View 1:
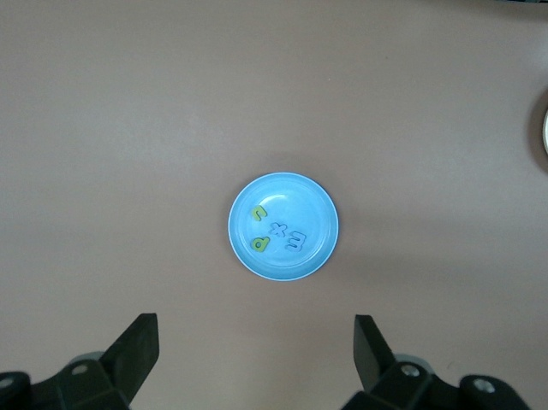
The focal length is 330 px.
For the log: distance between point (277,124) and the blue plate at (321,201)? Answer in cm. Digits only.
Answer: 16.4
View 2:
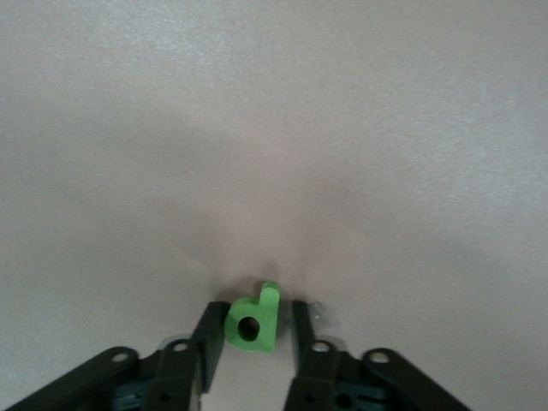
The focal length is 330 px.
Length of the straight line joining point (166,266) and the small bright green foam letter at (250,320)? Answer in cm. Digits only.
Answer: 4.7
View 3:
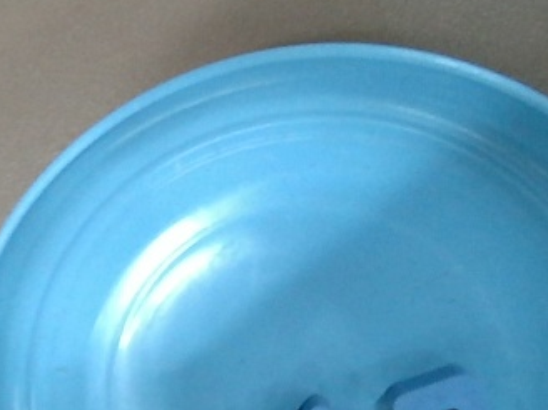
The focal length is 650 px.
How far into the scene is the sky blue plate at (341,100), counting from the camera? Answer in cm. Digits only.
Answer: 17.2
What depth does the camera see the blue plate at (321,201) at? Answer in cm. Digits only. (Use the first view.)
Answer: 60.9
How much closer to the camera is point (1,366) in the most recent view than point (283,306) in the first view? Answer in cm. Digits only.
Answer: 47.0
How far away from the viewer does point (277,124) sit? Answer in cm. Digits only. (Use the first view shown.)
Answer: 60.7
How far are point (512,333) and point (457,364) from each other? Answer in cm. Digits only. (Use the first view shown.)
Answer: 12.3
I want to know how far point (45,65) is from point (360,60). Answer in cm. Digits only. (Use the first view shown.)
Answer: 57.1
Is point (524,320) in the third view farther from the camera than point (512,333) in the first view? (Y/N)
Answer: N
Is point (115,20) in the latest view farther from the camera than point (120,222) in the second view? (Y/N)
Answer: Y
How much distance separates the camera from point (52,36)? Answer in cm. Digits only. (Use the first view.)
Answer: 59.3
